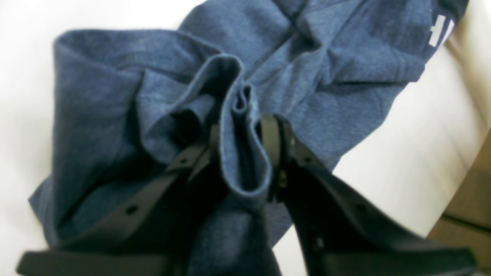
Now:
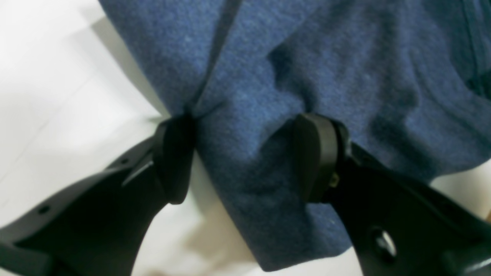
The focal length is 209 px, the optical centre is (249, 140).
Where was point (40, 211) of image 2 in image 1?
on the gripper
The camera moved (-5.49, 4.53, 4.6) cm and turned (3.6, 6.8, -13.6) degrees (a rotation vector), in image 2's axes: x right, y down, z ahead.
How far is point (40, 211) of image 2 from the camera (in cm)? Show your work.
Match in image 1: it moves with the camera, so can't triangulate
Depth ≈ 5.2 cm
